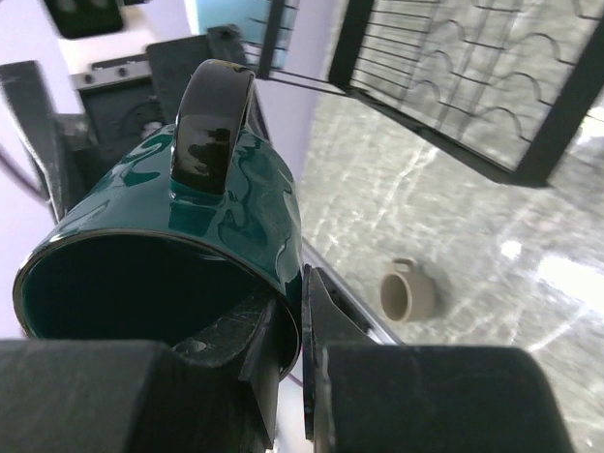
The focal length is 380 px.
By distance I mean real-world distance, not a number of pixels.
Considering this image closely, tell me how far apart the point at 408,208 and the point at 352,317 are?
0.715ft

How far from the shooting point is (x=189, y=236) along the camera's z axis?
98 millimetres

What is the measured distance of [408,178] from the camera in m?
0.543

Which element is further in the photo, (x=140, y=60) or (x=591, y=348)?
(x=591, y=348)

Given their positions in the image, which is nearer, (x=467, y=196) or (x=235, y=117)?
(x=235, y=117)

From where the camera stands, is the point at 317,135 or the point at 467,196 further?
the point at 317,135

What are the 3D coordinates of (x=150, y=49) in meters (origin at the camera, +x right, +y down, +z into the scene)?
(-0.094, -0.110, 0.235)

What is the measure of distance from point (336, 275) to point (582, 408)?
43.8 centimetres

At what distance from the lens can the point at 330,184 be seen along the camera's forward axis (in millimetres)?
751

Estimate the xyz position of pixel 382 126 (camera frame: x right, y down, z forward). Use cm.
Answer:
(12.8, -15.9, 60.2)

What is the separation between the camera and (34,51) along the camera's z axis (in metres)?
0.623

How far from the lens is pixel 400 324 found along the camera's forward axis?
0.548 metres

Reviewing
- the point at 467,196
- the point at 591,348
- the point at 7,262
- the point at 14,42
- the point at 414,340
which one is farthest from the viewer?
the point at 7,262

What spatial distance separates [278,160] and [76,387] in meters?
0.138

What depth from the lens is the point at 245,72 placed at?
0.107 metres

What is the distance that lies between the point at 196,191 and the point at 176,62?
6.62 inches

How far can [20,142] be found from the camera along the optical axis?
0.673m

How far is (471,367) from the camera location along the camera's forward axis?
0.105ft

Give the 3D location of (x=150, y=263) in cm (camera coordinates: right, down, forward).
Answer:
(-6.3, 1.6, 15.9)

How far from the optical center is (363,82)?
2.029 feet

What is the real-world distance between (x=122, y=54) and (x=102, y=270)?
0.168 meters

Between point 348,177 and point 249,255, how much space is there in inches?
23.57

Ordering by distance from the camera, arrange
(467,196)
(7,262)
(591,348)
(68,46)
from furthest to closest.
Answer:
(7,262) > (467,196) > (591,348) > (68,46)
